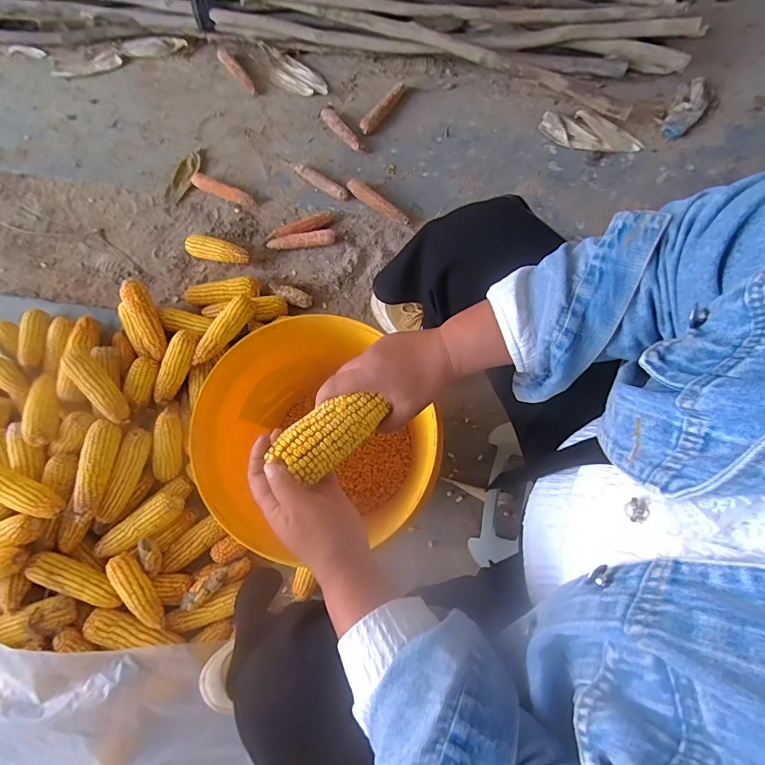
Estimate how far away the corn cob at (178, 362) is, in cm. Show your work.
Opposite edges: (188, 330), (161, 404)
Actual size ≈ 15.2 cm
Size in the image = √((188 − 161)² + (404 − 330)²) = 79 px
Focal length ≈ 420 px
Depth = focal length × actual size ÷ size in the image = 420 × 15.2 ÷ 79 = 80.8 cm
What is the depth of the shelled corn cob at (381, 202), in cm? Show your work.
Opposite edges: (348, 181), (408, 224)
Actual size ≈ 16.4 cm
Size in the image = √((408 − 348)² + (224 − 181)²) = 74 px
Depth = focal length × actual size ÷ size in the image = 420 × 16.4 ÷ 74 = 93.1 cm
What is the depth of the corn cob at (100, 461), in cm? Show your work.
Opposite edges: (108, 421), (81, 514)
Actual size ≈ 17.0 cm
Size in the image = √((108 − 81)² + (514 − 421)²) = 97 px
Depth = focal length × actual size ÷ size in the image = 420 × 17.0 ÷ 97 = 73.6 cm
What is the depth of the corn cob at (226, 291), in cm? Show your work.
Opposite edges: (183, 298), (260, 284)
Actual size ≈ 16.4 cm
Size in the image = √((260 − 183)² + (298 − 284)²) = 78 px
Depth = focal length × actual size ÷ size in the image = 420 × 16.4 ÷ 78 = 88.3 cm
